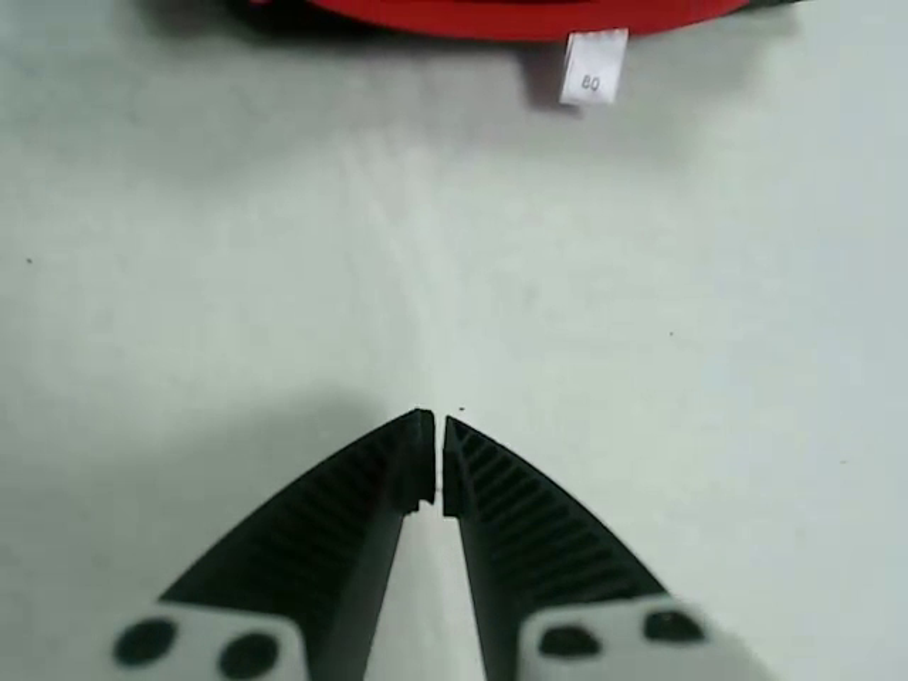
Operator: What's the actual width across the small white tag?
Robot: Around 1.5 cm
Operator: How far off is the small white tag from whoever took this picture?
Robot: Around 15.2 cm
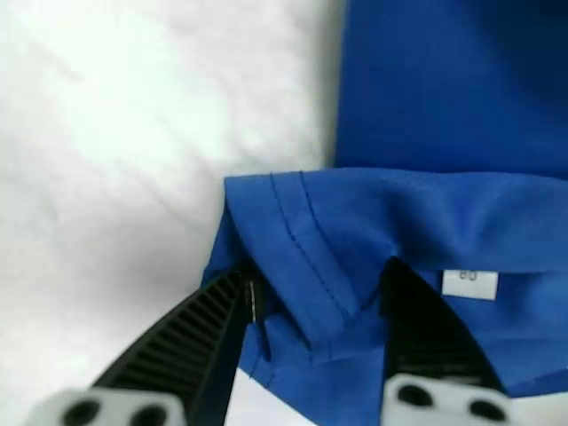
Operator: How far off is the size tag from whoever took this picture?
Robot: Around 12.5 cm
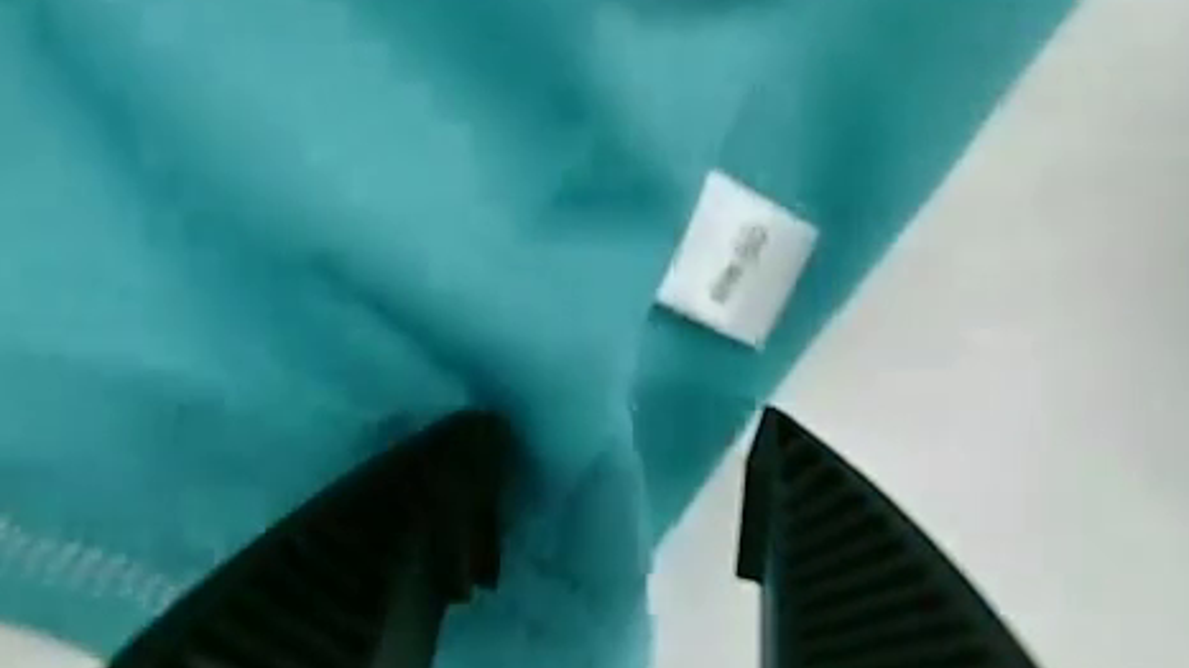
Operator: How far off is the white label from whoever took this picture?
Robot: Around 12.9 cm
